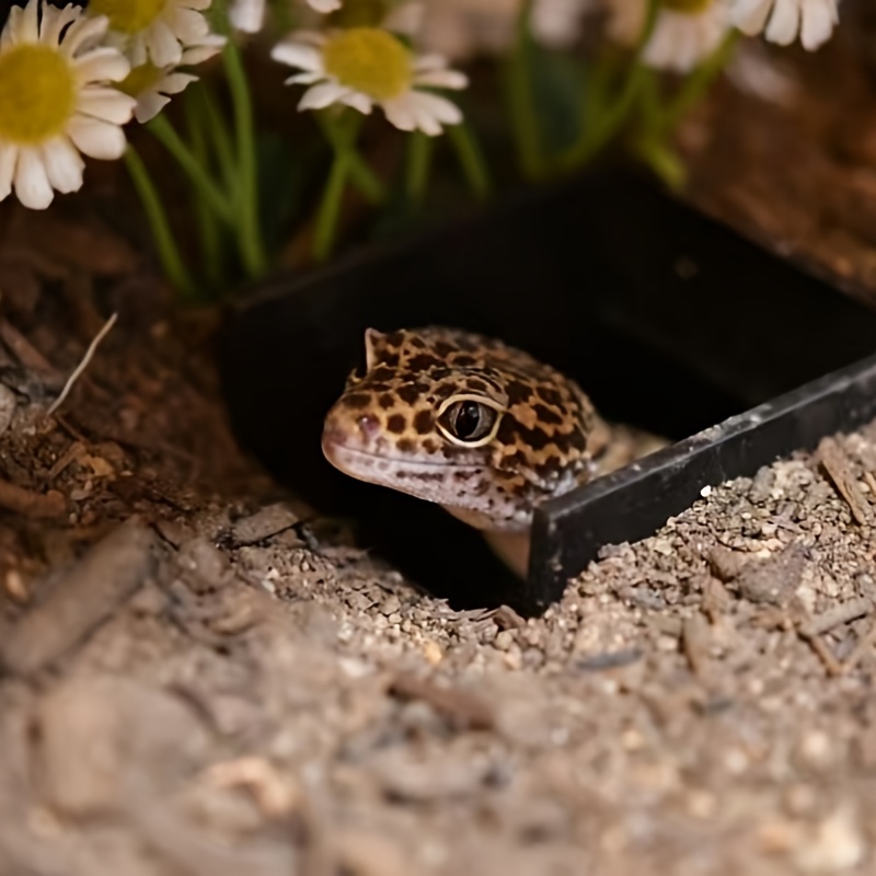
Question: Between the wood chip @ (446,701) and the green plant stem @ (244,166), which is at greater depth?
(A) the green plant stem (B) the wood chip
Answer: A

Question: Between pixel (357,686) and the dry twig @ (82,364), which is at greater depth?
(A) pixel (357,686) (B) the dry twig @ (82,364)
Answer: B

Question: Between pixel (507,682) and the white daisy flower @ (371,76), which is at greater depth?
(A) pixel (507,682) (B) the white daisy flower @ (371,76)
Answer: B

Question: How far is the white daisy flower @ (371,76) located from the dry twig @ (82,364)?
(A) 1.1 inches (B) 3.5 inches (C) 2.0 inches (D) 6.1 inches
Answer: C

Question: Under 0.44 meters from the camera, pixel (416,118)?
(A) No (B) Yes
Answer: B

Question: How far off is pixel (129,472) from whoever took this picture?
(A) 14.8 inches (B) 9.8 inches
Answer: B

